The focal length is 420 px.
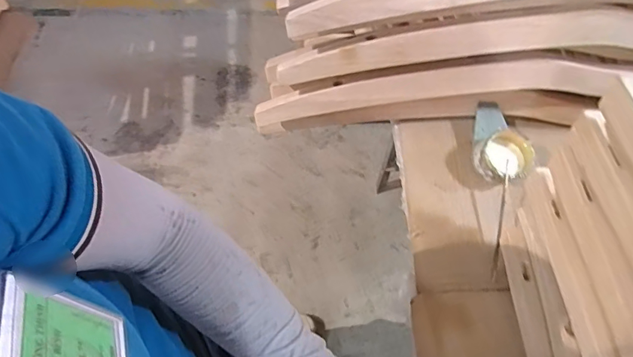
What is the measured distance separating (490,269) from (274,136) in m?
1.13

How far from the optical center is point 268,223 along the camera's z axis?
57.70 inches

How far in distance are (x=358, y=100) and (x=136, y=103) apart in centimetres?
136.5

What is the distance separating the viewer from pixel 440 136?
30.00 inches

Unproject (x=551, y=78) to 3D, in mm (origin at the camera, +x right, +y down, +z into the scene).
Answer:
(364, -154, 657)

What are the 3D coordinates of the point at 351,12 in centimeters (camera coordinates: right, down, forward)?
(4.8, -22.7, 57.9)

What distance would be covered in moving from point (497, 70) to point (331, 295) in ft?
2.93

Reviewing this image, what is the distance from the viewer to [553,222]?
19.82 inches

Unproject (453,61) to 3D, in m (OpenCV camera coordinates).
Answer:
(0.213, -0.182, 0.661)

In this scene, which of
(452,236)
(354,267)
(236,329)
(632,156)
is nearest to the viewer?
(236,329)

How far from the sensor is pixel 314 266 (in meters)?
1.39

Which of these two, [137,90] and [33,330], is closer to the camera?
[33,330]

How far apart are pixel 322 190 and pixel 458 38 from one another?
0.97 metres

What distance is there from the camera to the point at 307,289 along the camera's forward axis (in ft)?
4.43

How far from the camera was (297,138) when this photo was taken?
1.64 meters

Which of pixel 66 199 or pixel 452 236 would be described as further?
pixel 452 236

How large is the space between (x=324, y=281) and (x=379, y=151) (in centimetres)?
52.7

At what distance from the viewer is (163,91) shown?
177.6cm

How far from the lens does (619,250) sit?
390 millimetres

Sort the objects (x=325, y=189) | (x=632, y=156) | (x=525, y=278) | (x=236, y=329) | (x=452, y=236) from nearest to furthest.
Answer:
(x=236, y=329)
(x=632, y=156)
(x=525, y=278)
(x=452, y=236)
(x=325, y=189)

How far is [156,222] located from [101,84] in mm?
1740

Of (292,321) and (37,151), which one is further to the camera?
(292,321)

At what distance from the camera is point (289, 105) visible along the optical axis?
72.4 cm
